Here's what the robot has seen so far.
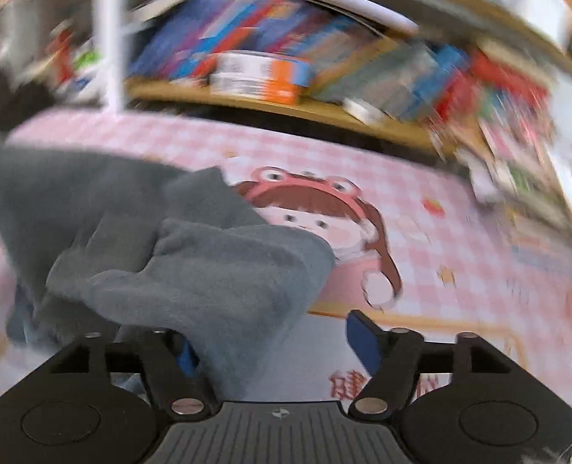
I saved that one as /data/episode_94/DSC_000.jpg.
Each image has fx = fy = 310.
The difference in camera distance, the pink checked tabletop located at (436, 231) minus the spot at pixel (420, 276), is 6.6 cm.
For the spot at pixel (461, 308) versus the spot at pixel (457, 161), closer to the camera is the spot at pixel (461, 308).
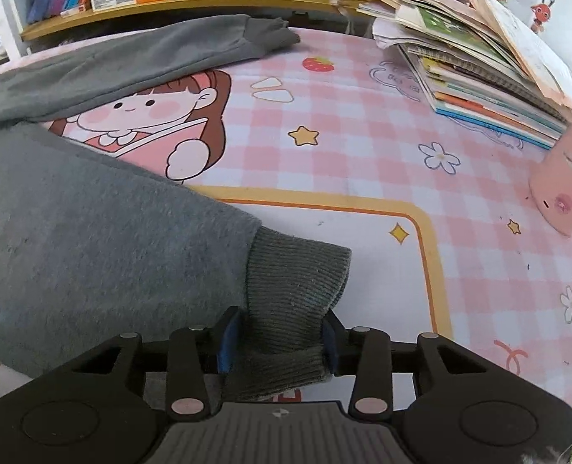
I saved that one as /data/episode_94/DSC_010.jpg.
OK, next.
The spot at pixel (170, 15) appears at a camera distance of 40.6 cm.
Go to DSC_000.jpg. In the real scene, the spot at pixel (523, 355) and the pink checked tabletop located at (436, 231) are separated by 19.7 cm, point to point.
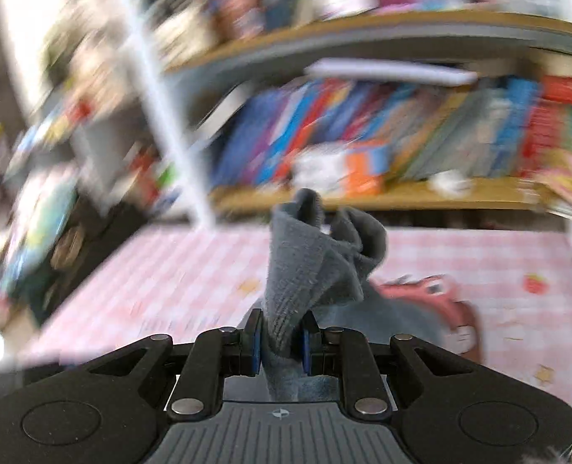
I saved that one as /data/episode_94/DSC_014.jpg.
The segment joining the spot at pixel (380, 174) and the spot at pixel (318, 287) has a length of 39.4 cm.
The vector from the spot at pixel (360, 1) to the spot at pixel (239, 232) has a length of 44.6 cm.
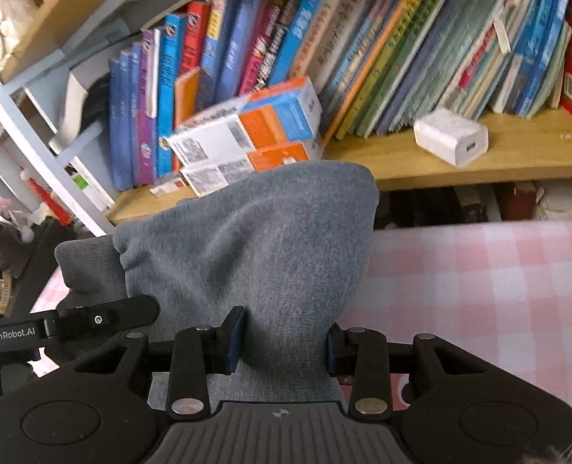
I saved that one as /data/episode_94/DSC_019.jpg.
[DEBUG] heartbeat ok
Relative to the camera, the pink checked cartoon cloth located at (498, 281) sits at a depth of 18.1 cm.
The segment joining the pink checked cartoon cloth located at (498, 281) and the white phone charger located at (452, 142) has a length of 10.7 cm.
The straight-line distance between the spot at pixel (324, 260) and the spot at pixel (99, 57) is 37.5 cm.
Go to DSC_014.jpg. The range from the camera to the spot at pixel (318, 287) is 11.9 cm.
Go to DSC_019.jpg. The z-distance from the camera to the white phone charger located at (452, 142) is 20.3 cm.
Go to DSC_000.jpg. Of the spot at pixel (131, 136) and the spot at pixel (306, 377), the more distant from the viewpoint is the spot at pixel (131, 136).
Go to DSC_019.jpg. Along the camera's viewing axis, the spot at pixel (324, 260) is 13.1 cm out.
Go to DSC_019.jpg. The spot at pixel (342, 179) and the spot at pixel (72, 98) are 34.2 cm apart.
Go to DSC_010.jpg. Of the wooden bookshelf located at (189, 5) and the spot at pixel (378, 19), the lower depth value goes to the spot at pixel (378, 19).
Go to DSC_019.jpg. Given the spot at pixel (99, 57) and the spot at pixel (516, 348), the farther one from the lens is the spot at pixel (99, 57).
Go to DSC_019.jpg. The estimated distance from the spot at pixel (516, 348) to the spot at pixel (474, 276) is 6.2 cm.
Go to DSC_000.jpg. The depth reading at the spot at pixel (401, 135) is 50.5 cm.
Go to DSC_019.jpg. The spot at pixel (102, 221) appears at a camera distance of 40.8 cm.
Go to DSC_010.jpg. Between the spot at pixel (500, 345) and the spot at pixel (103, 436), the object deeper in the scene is the spot at pixel (500, 345).
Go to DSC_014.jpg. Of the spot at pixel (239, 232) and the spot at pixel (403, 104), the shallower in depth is the spot at pixel (403, 104).
